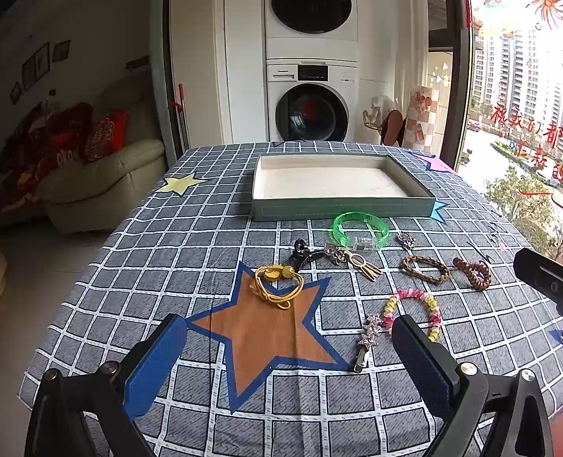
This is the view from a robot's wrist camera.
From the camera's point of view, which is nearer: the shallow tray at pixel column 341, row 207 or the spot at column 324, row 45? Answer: the shallow tray at pixel column 341, row 207
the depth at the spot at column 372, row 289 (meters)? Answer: around 0.240 m
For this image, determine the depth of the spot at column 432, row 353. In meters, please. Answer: around 0.066 m
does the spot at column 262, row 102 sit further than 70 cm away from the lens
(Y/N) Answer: Y
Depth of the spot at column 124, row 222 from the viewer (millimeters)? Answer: around 370 mm
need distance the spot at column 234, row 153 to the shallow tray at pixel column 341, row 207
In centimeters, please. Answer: around 40.5 cm
